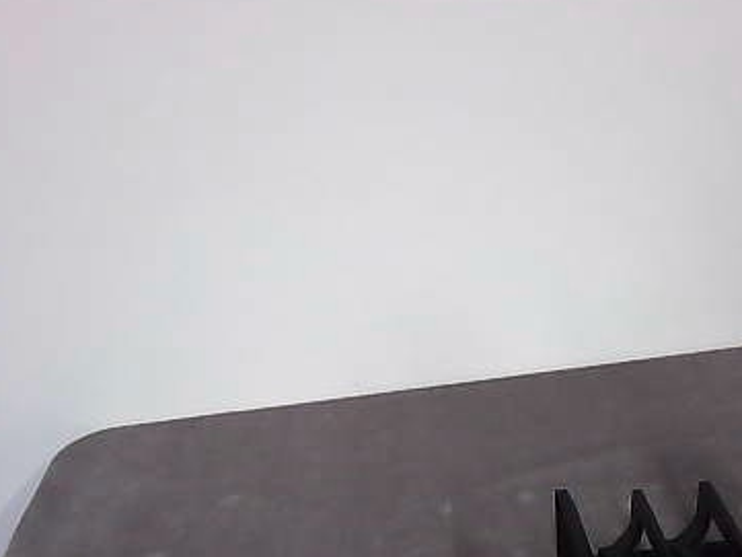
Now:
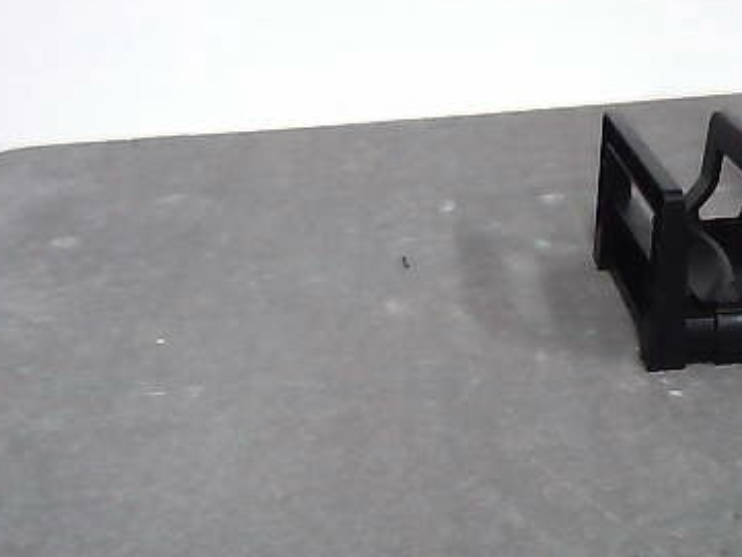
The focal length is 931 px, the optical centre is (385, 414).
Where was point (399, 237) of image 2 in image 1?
[411, 547]
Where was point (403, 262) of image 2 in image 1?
out of view
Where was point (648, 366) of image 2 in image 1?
out of view
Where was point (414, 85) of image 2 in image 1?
[413, 364]
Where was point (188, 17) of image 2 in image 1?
[231, 331]
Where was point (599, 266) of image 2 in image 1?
out of view
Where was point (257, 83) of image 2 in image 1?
[288, 371]
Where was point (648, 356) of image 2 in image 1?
out of view
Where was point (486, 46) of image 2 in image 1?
[469, 333]
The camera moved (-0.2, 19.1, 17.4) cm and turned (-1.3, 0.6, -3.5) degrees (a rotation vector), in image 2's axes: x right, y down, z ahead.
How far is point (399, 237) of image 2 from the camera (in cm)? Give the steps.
Same point in image 1: (411, 547)
Lens distortion: small
With the camera's turn undone = (411, 547) rotated by (1.3, -0.6, 3.5) degrees = (394, 527)
Parallax in y = 527 - 237 = 290 px
Pixels from centre = 527 - 414 = 113 px
Depth = (focal length * move down - pixels from centre * move ahead) / parallax = (931 * 19.1 - 113 * 17.4) / 290 = (17782.1 - 1966.2) / 290 = 15815.9 / 290 = 54.5 cm
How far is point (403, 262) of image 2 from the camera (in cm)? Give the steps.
Same point in image 1: out of view, so can't triangulate
Estimated depth ≈ 51.2 cm
